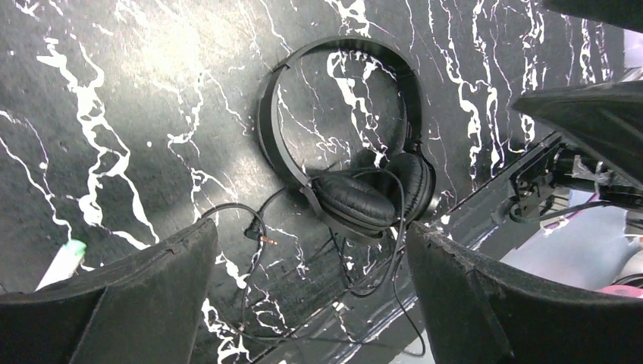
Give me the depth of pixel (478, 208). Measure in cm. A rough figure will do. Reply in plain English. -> Approximately 42 cm.
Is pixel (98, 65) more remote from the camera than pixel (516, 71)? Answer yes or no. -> no
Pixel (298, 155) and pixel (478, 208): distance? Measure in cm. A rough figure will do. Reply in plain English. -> Straight line: 27 cm.
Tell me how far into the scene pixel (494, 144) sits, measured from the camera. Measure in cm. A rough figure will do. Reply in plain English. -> Somewhere near 41 cm.
